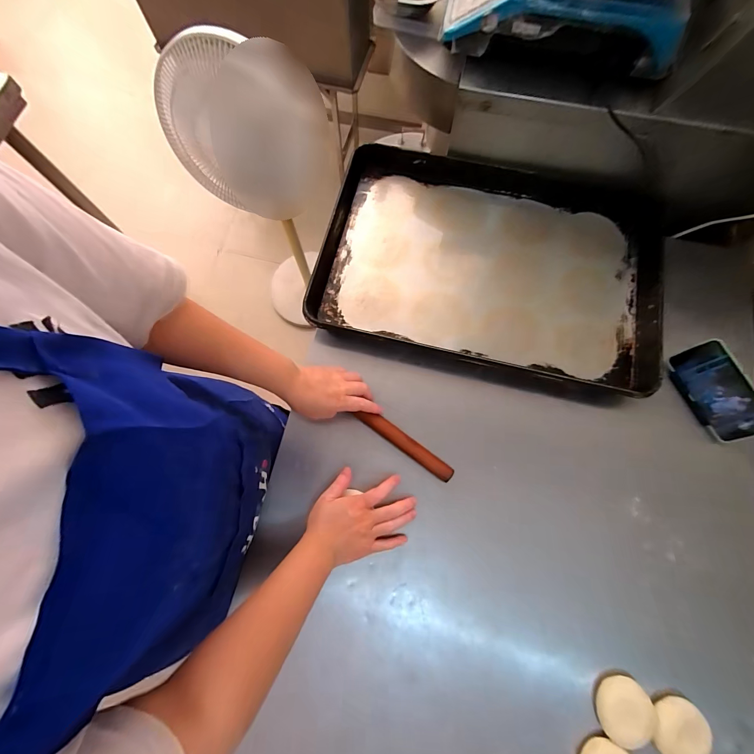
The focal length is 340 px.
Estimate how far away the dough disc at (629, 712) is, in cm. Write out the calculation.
Endpoints: (625, 675), (625, 750)
True span ~ 10.0 cm
Apparent span = 750 - 675 = 75 px
Distance from the camera = focal length * true span / apparent span = 340 * 10.0 / 75 = 45.3 cm
